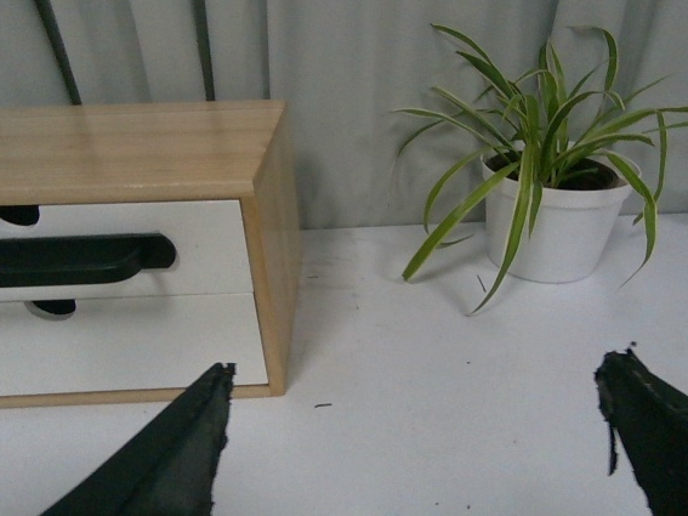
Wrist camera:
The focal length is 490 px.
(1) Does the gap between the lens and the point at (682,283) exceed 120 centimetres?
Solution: no
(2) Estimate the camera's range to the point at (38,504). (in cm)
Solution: 36.2 centimetres
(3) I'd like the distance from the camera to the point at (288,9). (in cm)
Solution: 54.6 centimetres
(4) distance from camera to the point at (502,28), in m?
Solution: 0.571 metres
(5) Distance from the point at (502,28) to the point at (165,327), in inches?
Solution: 19.8 inches
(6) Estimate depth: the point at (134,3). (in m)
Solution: 0.523 metres
